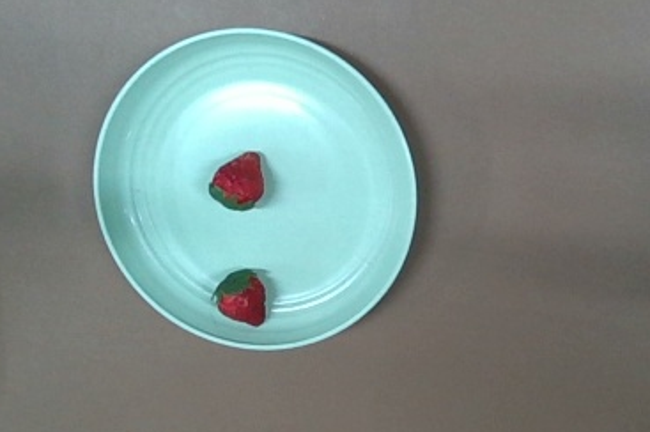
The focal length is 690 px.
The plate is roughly 198 mm across.
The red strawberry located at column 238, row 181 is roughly 30 mm across.
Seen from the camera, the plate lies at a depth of 440 mm.
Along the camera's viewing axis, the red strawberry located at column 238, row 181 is 409 mm out.
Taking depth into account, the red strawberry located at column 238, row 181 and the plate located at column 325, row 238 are 66 mm apart.
